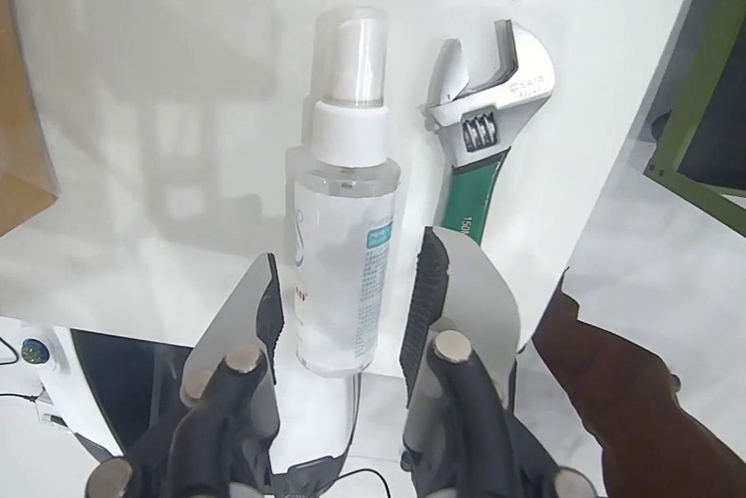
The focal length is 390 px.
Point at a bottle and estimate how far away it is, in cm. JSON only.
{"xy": [346, 187], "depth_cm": 13.2}
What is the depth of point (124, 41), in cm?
14.5
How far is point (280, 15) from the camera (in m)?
0.135
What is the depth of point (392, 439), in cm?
114.8
